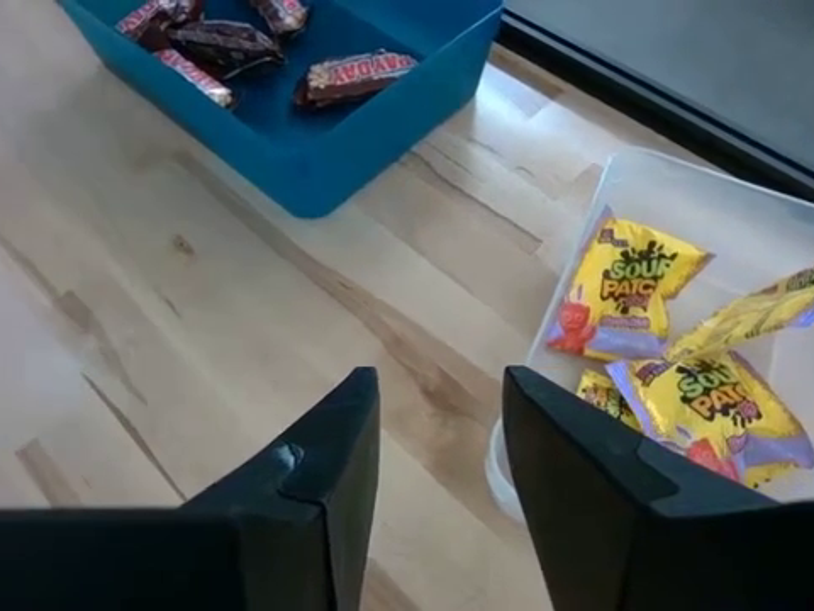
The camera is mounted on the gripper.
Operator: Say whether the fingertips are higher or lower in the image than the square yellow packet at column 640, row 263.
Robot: lower
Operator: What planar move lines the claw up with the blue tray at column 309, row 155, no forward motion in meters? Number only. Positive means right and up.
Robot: -0.058, 0.027
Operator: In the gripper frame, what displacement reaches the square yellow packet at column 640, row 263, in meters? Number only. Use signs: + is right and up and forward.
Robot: 0.110, -0.025, 0.176
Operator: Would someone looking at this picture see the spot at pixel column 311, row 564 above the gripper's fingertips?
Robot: no
